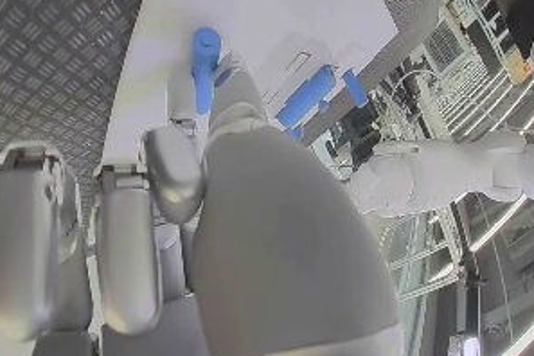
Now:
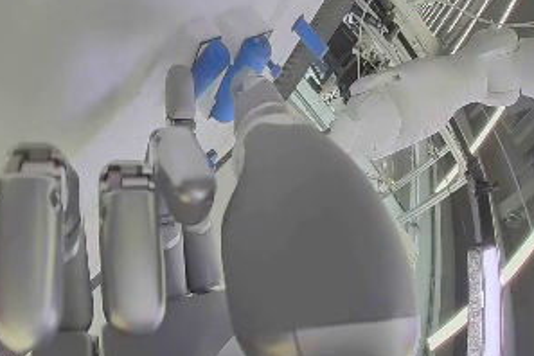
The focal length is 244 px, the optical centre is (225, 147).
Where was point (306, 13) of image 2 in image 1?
[355, 66]
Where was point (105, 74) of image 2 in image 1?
[241, 37]
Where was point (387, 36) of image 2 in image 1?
[409, 118]
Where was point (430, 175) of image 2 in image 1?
[423, 266]
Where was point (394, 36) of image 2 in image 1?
[414, 120]
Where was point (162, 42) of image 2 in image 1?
[277, 36]
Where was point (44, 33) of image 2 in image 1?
out of view
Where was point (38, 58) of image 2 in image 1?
out of view
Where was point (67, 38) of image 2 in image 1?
out of view
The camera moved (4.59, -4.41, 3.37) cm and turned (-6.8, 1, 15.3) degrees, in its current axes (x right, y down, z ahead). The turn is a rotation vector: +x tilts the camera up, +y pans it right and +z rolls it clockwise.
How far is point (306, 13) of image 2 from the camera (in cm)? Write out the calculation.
Same point in image 1: (355, 66)
Lens distortion: too large to triangulate
Depth by eye ≈ 26.0 cm
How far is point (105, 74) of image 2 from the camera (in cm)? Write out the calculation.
Same point in image 1: (241, 37)
Lens distortion: too large to triangulate
Depth by eye ≈ 10.2 cm
